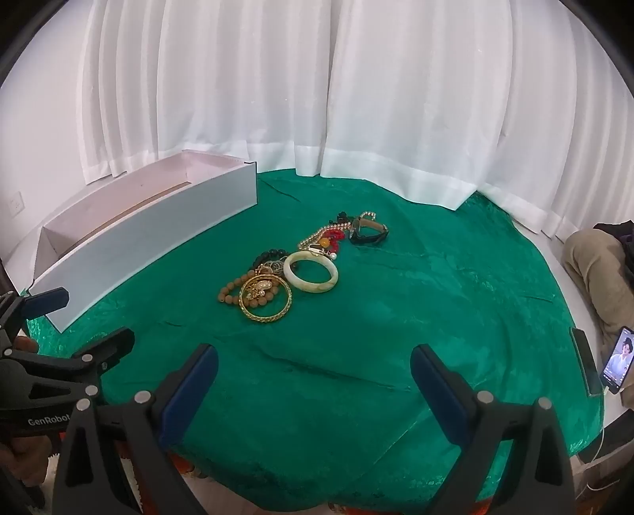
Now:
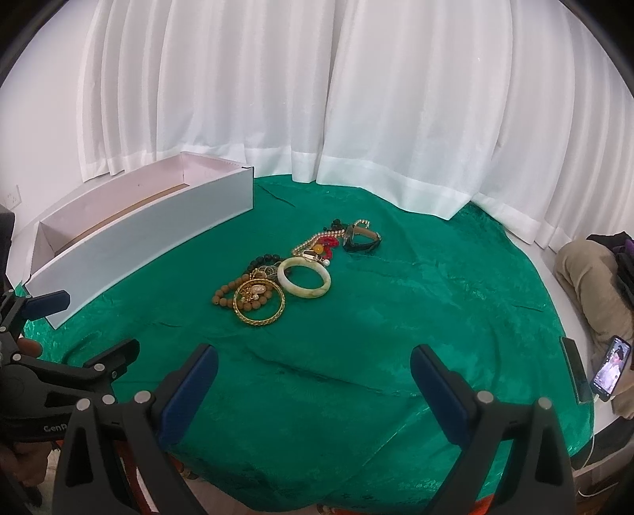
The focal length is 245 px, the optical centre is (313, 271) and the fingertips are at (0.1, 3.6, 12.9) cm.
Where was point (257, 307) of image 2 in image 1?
[263, 304]
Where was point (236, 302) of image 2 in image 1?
[242, 299]
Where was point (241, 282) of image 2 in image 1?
[247, 279]
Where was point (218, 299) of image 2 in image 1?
[224, 296]
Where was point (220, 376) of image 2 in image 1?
[225, 374]
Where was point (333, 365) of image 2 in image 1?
[342, 361]
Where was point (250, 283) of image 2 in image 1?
[255, 279]
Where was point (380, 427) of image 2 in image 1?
[391, 423]
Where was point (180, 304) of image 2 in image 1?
[185, 302]
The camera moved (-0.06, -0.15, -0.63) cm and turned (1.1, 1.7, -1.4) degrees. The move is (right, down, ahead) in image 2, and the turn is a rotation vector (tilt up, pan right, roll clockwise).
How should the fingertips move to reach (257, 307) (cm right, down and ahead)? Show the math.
Match in image 1: (263, 304)
Lens distortion: small
Without the rotation = (263, 304) rotated by (-1.1, -1.7, 1.4) degrees = (254, 308)
Parallax in x = 254 - 257 = -3 px, too small to triangulate
Estimated depth ≈ 31.0 cm
Right of the camera ≈ -7.3 cm
Down from the camera ≈ 4.7 cm
From the fingertips = (right, down, depth) - fingertips = (-7.3, 4.7, 31.0) - (0.1, 3.6, 12.9) = (-7.4, 1.1, 18.1) cm
Is that point where the fingertips would close? no
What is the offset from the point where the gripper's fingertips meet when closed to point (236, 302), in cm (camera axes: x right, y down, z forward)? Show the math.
Match in image 1: (242, 299)
Lens distortion: small
Without the rotation = (242, 299) rotated by (-1.1, -1.7, 1.4) degrees = (233, 302)
Parallax in x = 233 - 236 = -3 px, too small to triangulate
Estimated depth ≈ 30.1 cm
Right of the camera ≈ -9.9 cm
Down from the camera ≈ 4.0 cm
From the fingertips = (right, down, depth) - fingertips = (-9.9, 4.0, 30.1) - (0.1, 3.6, 12.9) = (-10.0, 0.4, 17.2) cm
Is that point where the fingertips would close? no
